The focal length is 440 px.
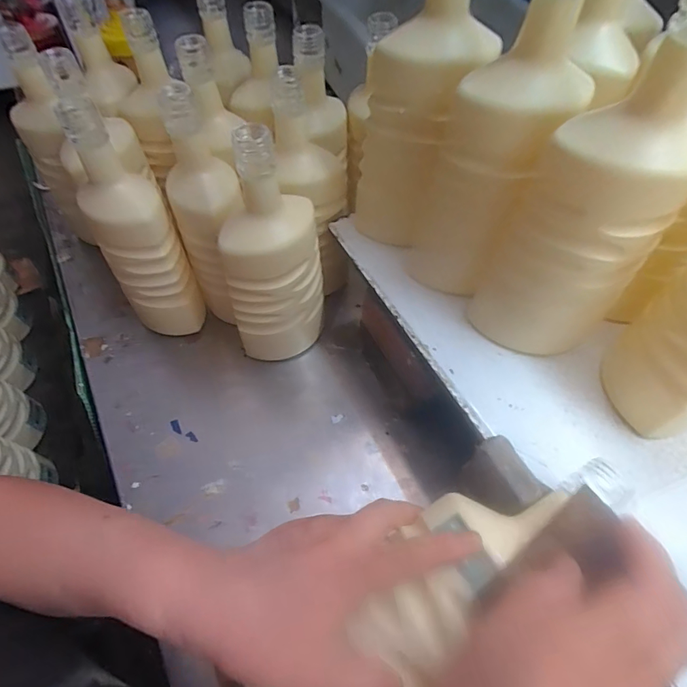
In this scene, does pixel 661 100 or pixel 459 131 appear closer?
pixel 661 100

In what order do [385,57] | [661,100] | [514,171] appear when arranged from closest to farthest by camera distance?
[661,100]
[514,171]
[385,57]

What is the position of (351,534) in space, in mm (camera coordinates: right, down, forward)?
(5, 118, 273)

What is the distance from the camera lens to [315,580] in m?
0.25

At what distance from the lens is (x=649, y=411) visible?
0.32 m

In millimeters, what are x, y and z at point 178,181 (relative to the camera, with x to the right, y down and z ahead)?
(-148, -145, 395)

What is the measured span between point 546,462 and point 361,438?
18.8 cm

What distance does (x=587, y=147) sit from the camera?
25.9cm

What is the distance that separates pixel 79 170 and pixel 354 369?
333mm

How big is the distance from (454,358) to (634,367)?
0.13 m

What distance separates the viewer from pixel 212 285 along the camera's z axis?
0.47m

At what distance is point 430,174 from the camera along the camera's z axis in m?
0.36

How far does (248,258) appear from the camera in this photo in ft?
1.22

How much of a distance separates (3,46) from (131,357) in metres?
0.31

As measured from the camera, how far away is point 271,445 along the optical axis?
1.479 ft

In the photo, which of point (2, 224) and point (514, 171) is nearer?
point (514, 171)

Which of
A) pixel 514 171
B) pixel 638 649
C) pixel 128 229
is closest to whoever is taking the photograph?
pixel 638 649

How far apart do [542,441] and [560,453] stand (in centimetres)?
1.4

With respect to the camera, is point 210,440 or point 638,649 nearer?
point 638,649

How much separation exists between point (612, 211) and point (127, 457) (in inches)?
17.90

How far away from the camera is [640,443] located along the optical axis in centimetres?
33.1

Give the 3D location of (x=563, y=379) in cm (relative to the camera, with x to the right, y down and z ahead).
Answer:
(17.9, 3.0, 35.9)

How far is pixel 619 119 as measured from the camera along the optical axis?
0.817 feet
